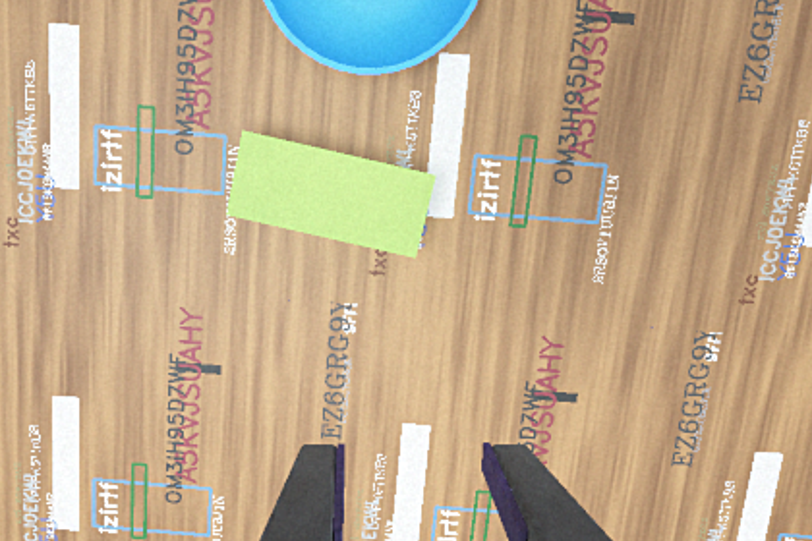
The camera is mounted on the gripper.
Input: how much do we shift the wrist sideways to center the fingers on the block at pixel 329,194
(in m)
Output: That's 0.023 m left.
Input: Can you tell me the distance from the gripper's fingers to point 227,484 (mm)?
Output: I estimate 337 mm.
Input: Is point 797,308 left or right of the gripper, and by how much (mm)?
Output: Maybe 237 mm right.
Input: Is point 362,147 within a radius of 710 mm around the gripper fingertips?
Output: Yes.
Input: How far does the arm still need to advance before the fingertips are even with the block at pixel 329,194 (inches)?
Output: Something like 10.4 in.
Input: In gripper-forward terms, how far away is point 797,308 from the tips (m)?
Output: Around 0.292 m to go.
